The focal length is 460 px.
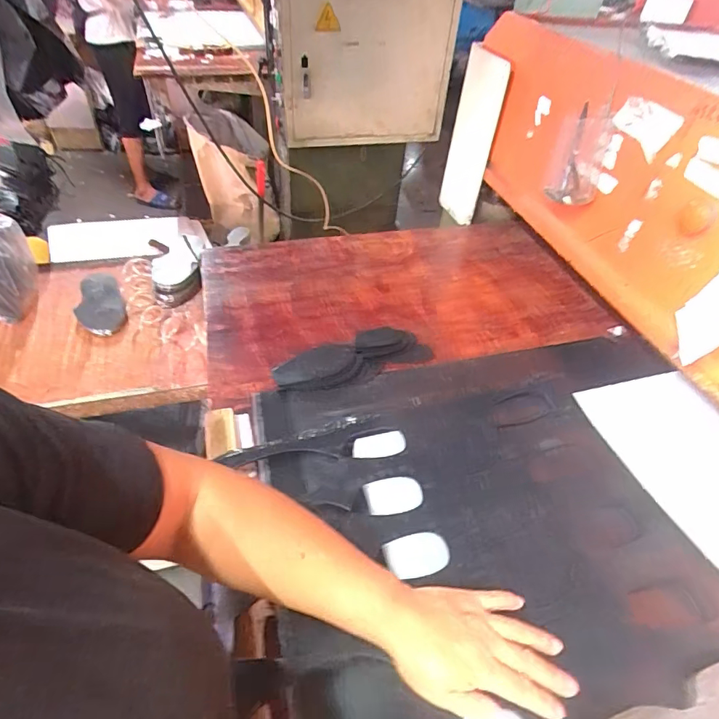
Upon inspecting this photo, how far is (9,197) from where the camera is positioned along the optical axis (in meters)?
2.27

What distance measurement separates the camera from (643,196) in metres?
0.63

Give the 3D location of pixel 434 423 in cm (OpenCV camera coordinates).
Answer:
(9.0, 7.6, 55.4)

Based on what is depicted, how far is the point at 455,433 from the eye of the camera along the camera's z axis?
54.7 cm

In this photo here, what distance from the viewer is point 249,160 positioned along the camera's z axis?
7.131ft

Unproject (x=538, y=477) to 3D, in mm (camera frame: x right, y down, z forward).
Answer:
(200, 132, 518)

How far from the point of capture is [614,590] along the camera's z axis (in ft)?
1.42

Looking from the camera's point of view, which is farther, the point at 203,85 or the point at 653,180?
the point at 203,85

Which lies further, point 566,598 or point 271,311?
point 271,311

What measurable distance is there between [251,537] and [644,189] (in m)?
0.65

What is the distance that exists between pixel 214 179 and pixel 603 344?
2194 millimetres

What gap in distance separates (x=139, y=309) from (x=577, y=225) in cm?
91.4

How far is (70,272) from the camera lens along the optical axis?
1.15m

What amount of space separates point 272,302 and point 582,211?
0.52 metres

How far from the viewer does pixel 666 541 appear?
45.6 centimetres

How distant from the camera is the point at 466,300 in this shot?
818 millimetres

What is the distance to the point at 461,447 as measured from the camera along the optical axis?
53.5cm

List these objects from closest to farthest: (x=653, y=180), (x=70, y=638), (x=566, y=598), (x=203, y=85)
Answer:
1. (x=70, y=638)
2. (x=566, y=598)
3. (x=653, y=180)
4. (x=203, y=85)

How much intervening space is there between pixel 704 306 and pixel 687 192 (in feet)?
0.47

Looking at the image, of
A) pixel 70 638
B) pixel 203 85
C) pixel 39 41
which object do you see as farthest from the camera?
pixel 203 85

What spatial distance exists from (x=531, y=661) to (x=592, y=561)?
130 mm

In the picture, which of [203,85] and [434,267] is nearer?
[434,267]

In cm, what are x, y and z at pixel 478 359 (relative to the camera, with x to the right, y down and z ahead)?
(17.7, 0.1, 69.1)
